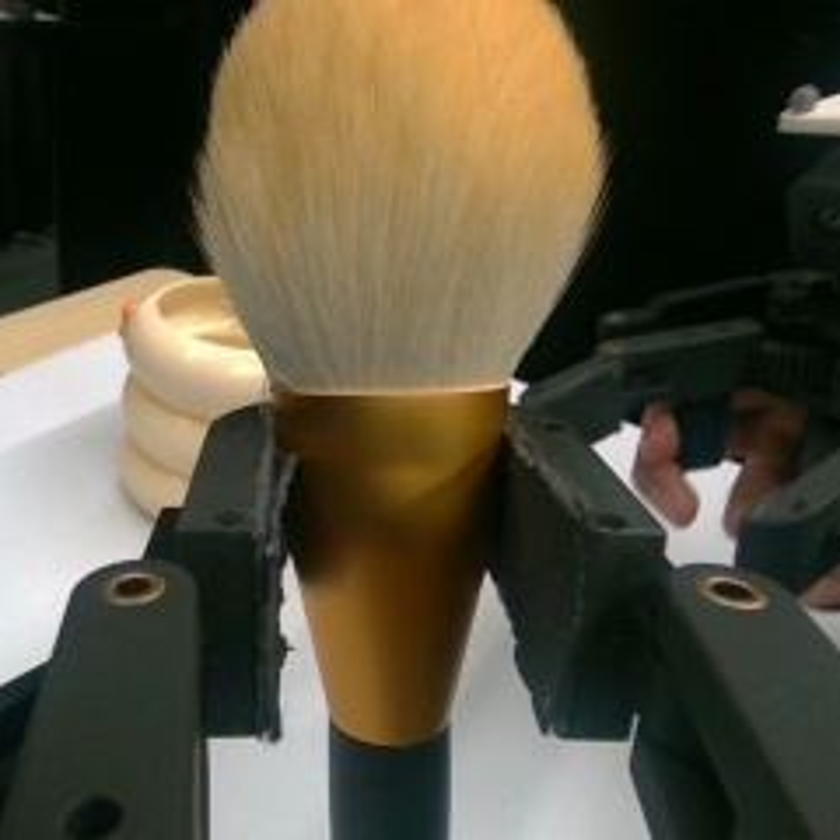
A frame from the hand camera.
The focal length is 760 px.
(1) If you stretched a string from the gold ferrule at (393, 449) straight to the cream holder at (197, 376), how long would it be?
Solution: 237 mm.
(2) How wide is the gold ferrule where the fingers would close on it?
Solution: 23 mm.
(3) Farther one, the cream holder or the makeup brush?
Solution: The cream holder.
